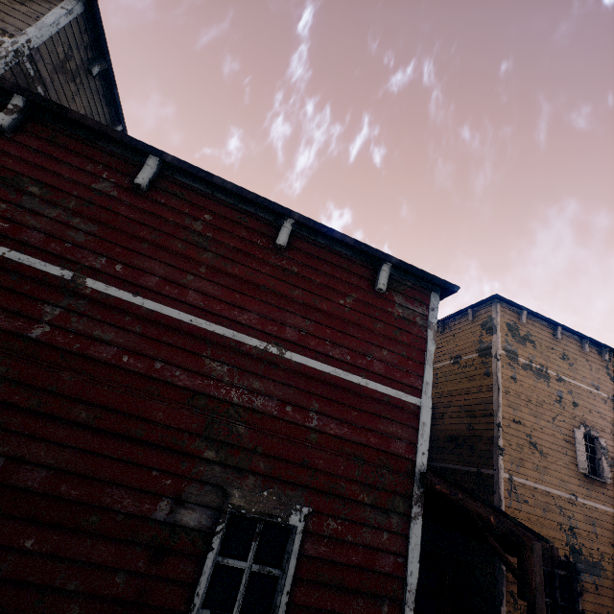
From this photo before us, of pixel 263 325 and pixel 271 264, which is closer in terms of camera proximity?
pixel 263 325

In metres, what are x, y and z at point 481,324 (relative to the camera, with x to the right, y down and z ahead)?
(6.84, 0.70, 12.06)

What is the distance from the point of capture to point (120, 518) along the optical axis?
3053 millimetres

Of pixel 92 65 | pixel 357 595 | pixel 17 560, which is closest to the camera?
pixel 17 560

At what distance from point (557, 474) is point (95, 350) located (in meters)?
13.2

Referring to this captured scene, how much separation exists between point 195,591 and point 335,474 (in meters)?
1.82

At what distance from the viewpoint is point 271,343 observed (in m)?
4.17

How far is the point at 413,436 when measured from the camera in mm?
4363

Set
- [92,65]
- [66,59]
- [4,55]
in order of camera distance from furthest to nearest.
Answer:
[92,65] → [66,59] → [4,55]

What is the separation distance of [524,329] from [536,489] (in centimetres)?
543

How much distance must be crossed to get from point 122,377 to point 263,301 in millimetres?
1930

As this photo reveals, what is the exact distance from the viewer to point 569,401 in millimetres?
11180

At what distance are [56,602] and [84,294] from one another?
9.68ft

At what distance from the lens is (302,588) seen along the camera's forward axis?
3326 mm

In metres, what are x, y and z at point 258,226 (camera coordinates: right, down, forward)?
(-0.75, -1.25, 4.78)

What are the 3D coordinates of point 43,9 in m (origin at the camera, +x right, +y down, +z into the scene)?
(-5.20, -5.89, 6.07)

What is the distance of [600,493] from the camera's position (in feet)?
33.2

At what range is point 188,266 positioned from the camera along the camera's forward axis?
4195 mm

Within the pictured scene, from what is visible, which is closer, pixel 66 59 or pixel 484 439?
pixel 66 59

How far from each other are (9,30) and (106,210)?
4.95 m

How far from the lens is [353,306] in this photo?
4812 millimetres

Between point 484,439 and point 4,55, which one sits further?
point 484,439

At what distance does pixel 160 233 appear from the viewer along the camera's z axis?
424cm
